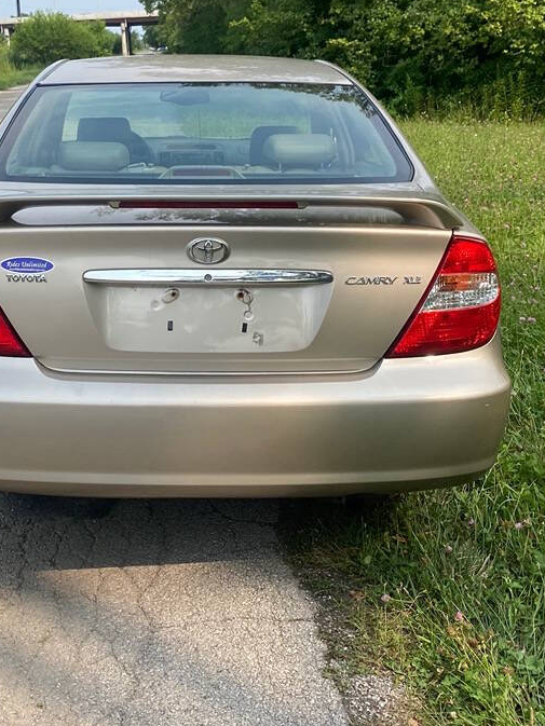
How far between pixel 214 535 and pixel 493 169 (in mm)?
7324

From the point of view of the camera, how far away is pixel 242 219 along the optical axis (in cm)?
252

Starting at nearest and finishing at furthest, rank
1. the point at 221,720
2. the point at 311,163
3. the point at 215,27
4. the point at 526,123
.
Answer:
the point at 221,720 < the point at 311,163 < the point at 526,123 < the point at 215,27

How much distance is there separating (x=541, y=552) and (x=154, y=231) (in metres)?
1.60

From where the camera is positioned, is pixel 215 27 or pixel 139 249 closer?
pixel 139 249

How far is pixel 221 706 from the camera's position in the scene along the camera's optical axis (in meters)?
2.50

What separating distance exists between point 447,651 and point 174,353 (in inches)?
42.8

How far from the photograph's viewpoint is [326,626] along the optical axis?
285cm

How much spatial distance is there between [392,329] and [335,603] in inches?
34.7

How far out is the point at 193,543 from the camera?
3292mm

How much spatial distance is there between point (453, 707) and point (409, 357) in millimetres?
898

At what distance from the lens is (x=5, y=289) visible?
2.53m

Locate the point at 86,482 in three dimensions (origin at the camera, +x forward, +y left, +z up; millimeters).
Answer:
(2621, 519, -331)

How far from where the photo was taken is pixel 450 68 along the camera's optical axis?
17.0 m

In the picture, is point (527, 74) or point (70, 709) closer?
point (70, 709)

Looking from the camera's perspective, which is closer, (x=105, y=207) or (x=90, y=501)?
(x=105, y=207)

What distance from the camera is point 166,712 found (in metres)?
2.46

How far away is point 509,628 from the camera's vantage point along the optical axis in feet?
9.06

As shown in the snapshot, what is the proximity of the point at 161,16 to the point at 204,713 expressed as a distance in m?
34.1

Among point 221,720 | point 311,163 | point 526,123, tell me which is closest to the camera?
point 221,720

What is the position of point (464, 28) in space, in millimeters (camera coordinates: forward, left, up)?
(15920, -3291, 5735)

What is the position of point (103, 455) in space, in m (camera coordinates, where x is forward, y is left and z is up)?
(2.59, 0.47, -0.25)

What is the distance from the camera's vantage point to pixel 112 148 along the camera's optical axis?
124 inches
